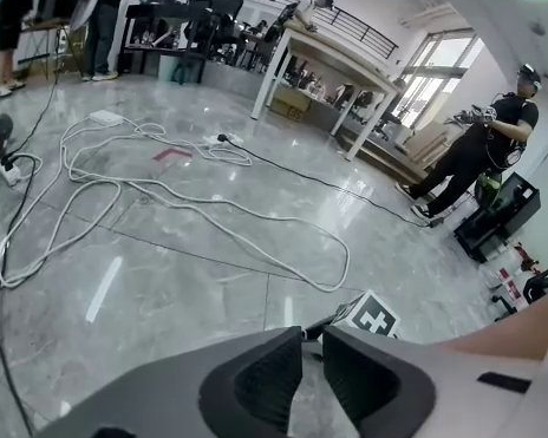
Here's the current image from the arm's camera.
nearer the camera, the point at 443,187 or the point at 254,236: point at 254,236
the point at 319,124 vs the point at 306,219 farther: point at 319,124
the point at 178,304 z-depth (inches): 12
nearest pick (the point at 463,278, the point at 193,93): point at 463,278
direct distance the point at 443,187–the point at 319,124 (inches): 92
